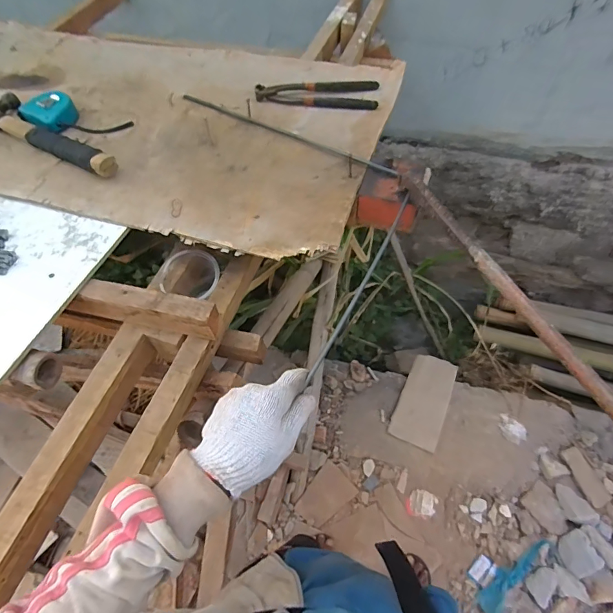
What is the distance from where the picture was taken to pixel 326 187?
66.0cm

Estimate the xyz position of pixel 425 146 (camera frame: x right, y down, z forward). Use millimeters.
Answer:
(435, -586, 1531)

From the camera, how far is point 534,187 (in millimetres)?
1485

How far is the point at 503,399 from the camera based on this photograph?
1.47 metres

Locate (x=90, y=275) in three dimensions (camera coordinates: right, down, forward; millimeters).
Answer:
(-308, -44, 596)

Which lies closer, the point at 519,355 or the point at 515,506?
the point at 515,506

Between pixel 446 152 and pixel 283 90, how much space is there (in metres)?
0.96

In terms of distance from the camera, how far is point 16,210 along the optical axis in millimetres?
677

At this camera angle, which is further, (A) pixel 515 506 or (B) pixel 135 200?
(A) pixel 515 506

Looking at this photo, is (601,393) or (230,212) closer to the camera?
(601,393)

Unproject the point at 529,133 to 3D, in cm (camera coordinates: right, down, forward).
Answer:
(75.6, -58.7, 142.2)

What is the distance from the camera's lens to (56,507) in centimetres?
51.2

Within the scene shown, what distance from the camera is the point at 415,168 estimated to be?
65.6 cm

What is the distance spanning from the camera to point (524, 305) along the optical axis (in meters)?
0.51

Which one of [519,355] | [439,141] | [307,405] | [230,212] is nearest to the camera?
[307,405]

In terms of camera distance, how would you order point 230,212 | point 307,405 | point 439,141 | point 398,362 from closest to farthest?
point 307,405, point 230,212, point 439,141, point 398,362

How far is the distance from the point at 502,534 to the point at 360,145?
1.21 meters

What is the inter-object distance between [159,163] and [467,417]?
4.052 feet

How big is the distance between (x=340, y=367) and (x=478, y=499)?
63.4 centimetres

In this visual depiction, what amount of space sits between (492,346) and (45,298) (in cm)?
160.6

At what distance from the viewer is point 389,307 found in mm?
1935

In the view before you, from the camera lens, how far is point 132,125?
76.9cm

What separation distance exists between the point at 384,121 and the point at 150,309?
0.50m
